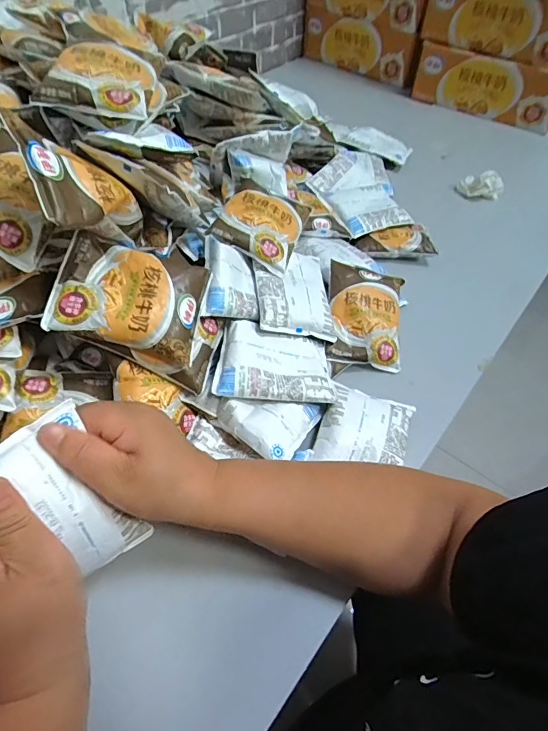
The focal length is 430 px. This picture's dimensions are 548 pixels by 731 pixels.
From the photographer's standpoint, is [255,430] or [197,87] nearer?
[255,430]

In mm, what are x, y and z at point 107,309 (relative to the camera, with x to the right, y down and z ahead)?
(-144, -49, 372)

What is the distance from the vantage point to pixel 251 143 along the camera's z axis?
0.523 m

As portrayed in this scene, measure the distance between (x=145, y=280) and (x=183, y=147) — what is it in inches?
5.38

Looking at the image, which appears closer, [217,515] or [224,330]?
[217,515]

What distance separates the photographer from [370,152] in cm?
79.0

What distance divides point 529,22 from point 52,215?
987mm

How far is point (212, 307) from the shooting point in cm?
43.4

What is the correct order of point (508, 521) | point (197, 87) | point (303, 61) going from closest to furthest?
point (508, 521) < point (197, 87) < point (303, 61)

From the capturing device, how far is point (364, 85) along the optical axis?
1.088 metres

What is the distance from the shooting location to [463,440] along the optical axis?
1813 mm

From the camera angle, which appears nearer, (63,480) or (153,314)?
(63,480)

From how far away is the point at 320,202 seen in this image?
0.625 m

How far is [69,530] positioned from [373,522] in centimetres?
21.3

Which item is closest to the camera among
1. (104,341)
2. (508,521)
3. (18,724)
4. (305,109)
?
(18,724)

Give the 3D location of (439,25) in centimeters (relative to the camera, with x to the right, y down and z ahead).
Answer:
(35.3, -72.8, 91.7)

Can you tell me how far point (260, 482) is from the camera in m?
0.322

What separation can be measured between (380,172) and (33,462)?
713 mm

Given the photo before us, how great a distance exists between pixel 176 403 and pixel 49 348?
0.159 m

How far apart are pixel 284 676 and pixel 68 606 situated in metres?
0.186

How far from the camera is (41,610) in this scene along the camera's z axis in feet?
0.796

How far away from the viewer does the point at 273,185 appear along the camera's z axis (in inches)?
21.79

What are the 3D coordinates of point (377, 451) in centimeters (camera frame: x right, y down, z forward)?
(10.2, 8.4, 42.2)
